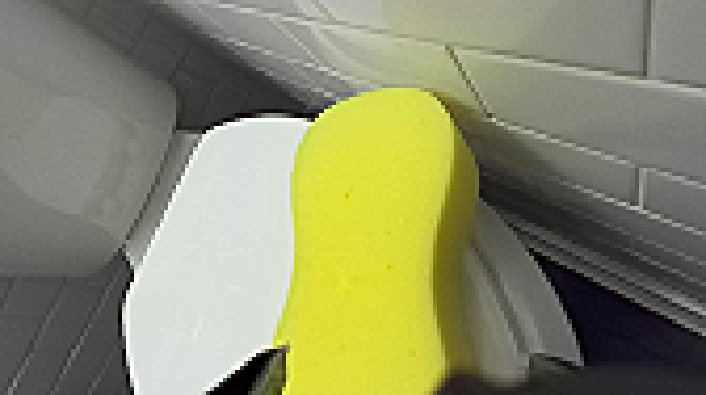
(1) how much farther is the spot at (27,56) compared to the spot at (367,128)
[cm]
Solution: 16.7cm
(2) Which is closer to the camera if you compare the spot at (380,86) and the spot at (161,245)?
Solution: The spot at (380,86)
(3) Depth comparison between the spot at (636,111) and the spot at (165,182): which is farther?
Solution: The spot at (165,182)
